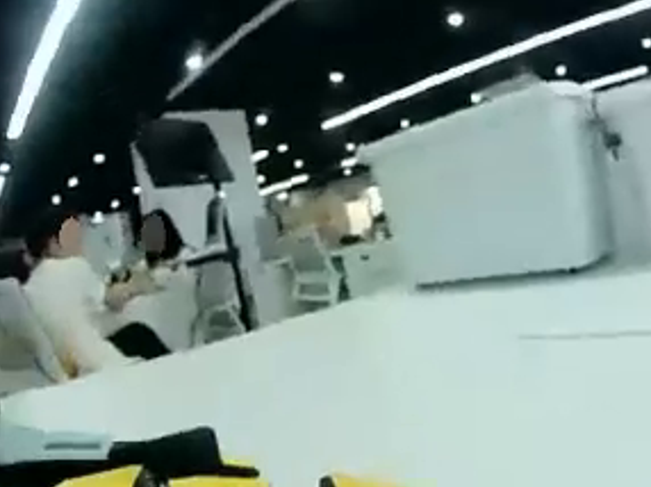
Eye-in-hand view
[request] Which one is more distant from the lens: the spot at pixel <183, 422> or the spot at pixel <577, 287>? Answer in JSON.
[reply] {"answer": "spot at pixel <577, 287>"}
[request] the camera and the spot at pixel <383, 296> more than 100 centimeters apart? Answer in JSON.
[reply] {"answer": false}
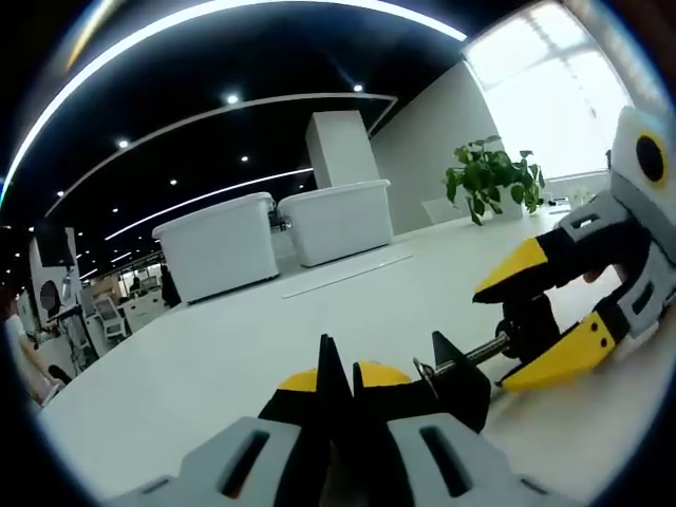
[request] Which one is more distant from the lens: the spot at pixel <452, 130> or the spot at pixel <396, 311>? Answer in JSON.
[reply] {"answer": "spot at pixel <452, 130>"}
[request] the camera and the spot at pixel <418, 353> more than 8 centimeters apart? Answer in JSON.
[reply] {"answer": true}
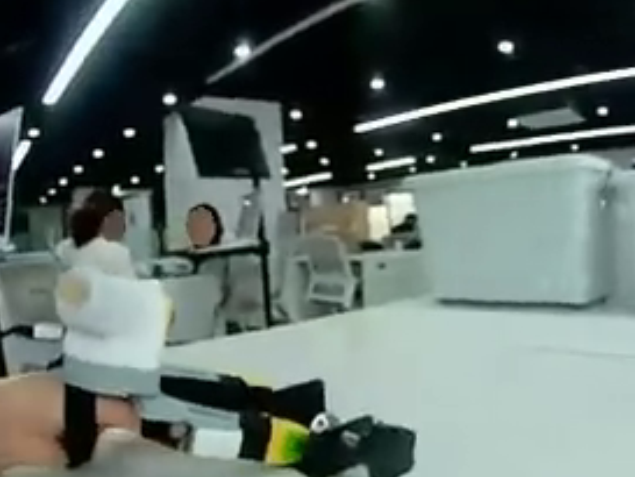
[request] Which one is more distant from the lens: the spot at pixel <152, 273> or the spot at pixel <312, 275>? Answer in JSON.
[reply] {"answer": "spot at pixel <312, 275>"}
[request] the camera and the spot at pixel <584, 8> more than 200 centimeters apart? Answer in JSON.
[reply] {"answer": true}
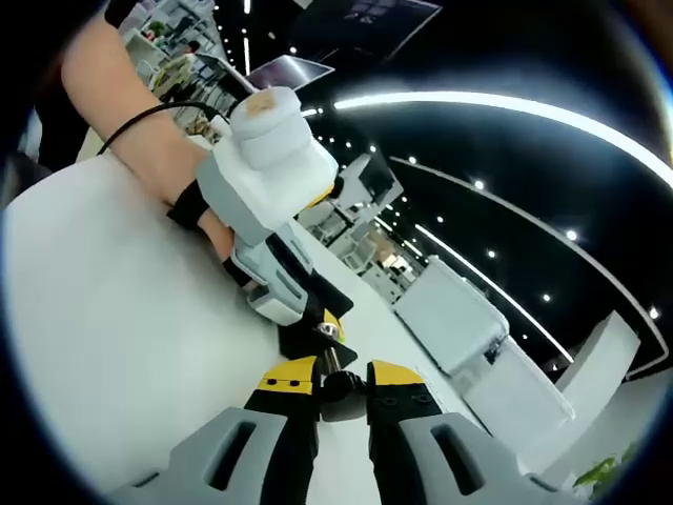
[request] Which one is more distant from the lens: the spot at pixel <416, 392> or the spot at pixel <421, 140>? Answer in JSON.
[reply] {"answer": "spot at pixel <421, 140>"}
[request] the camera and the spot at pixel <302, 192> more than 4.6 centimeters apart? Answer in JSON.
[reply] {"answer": true}
